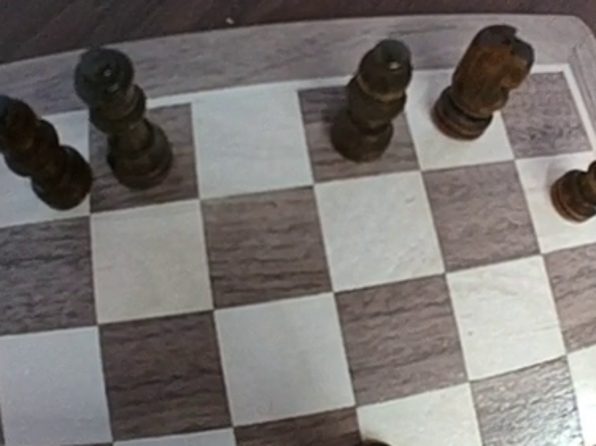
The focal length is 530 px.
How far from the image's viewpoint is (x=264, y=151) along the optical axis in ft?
0.478

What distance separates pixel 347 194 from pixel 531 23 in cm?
9.6

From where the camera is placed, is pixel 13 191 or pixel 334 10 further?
pixel 334 10

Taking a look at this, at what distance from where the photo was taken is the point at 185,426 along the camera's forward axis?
4.86 inches

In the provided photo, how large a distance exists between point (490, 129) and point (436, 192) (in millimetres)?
29

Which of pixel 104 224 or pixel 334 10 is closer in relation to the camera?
pixel 104 224

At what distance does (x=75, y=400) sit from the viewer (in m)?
0.123

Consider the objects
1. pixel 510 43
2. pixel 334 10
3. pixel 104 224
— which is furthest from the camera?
pixel 334 10

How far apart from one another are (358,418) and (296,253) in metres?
0.045

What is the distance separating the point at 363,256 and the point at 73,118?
92 millimetres

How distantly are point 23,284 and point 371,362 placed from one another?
94 mm

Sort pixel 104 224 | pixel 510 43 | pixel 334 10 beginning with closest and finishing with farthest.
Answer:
pixel 510 43 < pixel 104 224 < pixel 334 10

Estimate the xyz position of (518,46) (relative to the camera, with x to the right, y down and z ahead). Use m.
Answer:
(0.054, -0.043, 0.118)

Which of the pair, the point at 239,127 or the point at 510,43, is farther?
the point at 239,127

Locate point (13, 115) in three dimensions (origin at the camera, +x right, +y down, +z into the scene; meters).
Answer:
(-0.061, -0.022, 0.101)

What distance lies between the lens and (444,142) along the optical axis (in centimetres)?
15.0

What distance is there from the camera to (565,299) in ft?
0.454

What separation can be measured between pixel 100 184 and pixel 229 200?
0.119 ft

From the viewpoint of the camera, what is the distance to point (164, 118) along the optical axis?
0.147m

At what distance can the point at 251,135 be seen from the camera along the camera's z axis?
147 millimetres

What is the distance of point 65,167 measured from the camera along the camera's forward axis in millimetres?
127

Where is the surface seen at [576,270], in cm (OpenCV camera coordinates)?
(8.1, 1.4, 14.1)

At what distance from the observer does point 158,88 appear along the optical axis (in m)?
0.150
